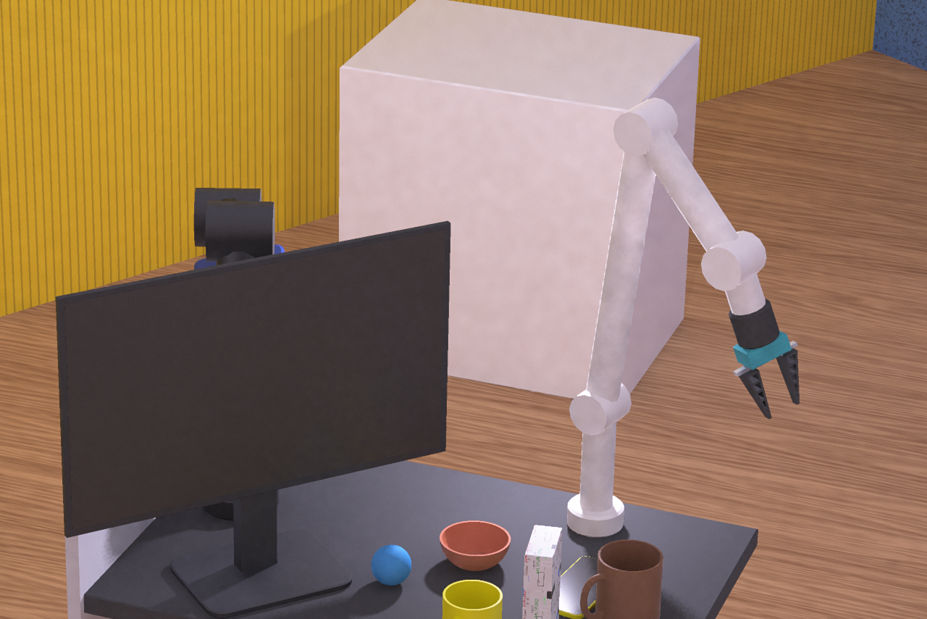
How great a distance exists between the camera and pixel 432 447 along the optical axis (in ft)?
14.48

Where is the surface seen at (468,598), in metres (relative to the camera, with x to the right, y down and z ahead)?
(0.007, 0.388, 4.203)

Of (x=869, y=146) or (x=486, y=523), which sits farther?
(x=869, y=146)

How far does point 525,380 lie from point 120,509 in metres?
2.46

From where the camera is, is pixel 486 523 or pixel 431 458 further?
pixel 431 458

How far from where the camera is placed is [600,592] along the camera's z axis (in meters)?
4.24

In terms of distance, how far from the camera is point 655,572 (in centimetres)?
420.8

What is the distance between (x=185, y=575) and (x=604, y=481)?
0.61 meters

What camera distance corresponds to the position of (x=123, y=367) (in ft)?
13.51

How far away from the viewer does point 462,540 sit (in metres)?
4.43

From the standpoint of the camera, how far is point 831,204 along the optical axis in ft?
24.70

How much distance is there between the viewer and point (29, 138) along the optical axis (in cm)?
674.7

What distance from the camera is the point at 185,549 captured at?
4428 mm

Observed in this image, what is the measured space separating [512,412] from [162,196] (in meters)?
1.06

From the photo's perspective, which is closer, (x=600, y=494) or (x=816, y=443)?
(x=600, y=494)

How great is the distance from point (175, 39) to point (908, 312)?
5.718ft

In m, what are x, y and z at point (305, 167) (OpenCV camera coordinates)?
(-0.368, -0.332, 7.296)

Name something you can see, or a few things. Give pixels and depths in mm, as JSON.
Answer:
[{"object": "mug", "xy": [626, 582], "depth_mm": 4200}, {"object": "ball", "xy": [391, 565], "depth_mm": 4316}]
